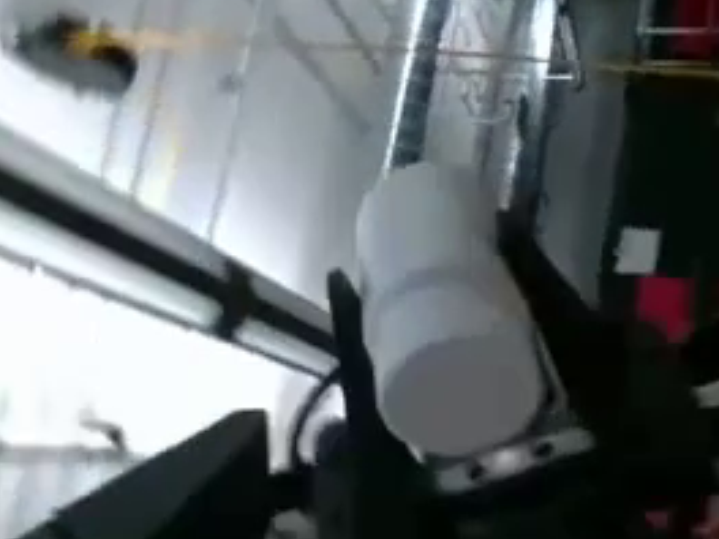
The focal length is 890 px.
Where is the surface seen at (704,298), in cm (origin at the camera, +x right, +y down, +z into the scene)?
(92.5, 7.7, 230.4)

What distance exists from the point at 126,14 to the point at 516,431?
110.90 inches

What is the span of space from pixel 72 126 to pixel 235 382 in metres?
1.394

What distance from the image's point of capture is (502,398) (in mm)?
188

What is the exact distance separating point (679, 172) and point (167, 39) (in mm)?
2927

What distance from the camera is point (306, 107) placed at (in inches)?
149.55

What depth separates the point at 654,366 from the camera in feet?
0.758

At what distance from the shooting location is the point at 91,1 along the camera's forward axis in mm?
2647

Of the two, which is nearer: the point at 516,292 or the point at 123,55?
the point at 516,292

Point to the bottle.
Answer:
(439, 330)

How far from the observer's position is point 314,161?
392.7cm

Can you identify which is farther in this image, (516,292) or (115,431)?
(115,431)

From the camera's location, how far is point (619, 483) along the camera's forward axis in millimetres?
229

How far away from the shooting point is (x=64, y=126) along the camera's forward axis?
8.531 ft

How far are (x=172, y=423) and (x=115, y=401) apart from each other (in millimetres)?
362

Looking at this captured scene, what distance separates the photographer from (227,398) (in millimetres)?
3641

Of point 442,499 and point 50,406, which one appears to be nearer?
point 442,499

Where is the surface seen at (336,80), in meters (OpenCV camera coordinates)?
(-0.098, -0.850, 4.006)
